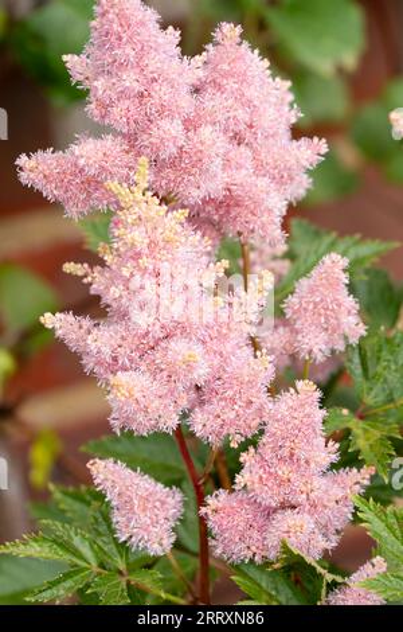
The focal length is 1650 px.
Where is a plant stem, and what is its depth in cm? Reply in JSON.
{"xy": [200, 518], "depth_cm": 66.3}
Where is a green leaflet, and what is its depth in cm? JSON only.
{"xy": [323, 245], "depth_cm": 76.3}
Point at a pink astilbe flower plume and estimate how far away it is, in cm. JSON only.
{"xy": [168, 327], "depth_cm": 61.4}
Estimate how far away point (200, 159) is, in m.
0.629
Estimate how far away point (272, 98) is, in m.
0.661
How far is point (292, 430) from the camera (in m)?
0.620
